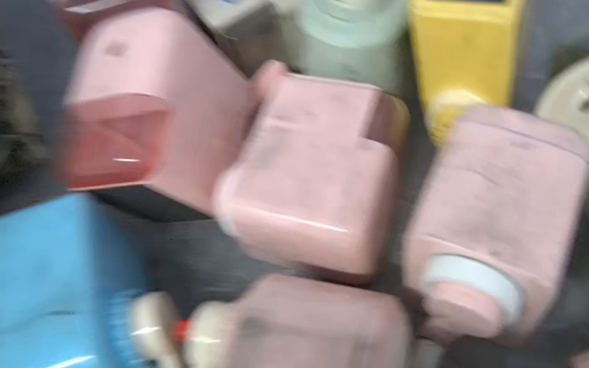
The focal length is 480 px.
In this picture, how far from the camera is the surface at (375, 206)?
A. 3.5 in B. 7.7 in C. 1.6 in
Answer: B
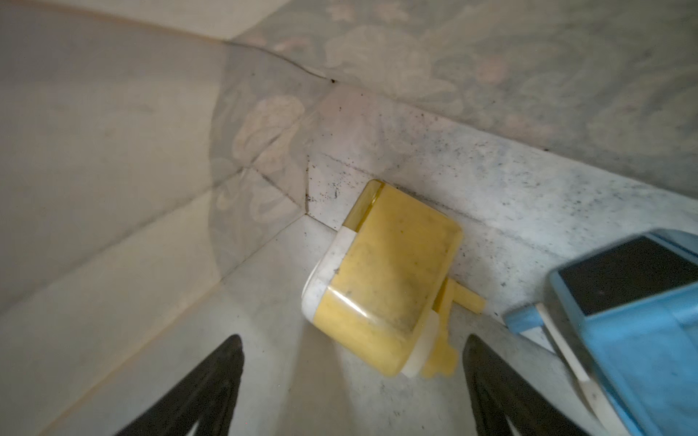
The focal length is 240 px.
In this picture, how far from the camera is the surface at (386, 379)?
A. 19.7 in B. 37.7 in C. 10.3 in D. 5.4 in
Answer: D
